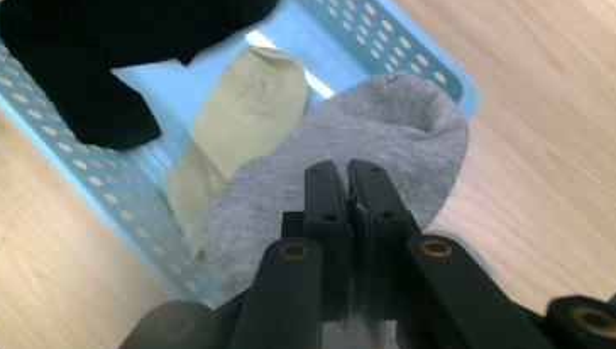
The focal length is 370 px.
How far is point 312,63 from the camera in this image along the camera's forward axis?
0.292m

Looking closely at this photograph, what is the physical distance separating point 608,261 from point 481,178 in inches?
4.47

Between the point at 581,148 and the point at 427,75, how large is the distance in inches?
5.87

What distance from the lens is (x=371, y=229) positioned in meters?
0.078

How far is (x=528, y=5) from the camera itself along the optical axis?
283 mm

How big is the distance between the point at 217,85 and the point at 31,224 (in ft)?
0.642

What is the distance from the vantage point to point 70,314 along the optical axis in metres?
0.305

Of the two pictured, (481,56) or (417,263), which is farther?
(481,56)

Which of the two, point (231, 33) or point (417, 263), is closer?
point (417, 263)

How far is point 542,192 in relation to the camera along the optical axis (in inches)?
11.11

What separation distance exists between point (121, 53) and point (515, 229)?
0.344 metres

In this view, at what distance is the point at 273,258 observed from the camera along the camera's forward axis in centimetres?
6.9

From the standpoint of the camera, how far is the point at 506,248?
284 mm

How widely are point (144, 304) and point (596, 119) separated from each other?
386mm

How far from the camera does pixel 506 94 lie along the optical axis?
284 millimetres

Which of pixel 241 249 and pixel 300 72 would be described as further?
pixel 300 72

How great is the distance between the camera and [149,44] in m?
0.296

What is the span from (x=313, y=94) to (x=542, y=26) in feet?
0.610

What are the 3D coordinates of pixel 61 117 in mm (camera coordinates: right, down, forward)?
(-174, -40, 259)

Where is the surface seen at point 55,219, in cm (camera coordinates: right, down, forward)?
(-21.1, 3.7, 30.6)

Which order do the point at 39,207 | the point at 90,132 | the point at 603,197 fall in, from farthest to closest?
the point at 39,207 → the point at 603,197 → the point at 90,132

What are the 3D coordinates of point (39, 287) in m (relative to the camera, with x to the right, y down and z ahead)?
(-0.224, 0.094, 0.307)

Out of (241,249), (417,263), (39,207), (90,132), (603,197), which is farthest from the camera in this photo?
(39,207)
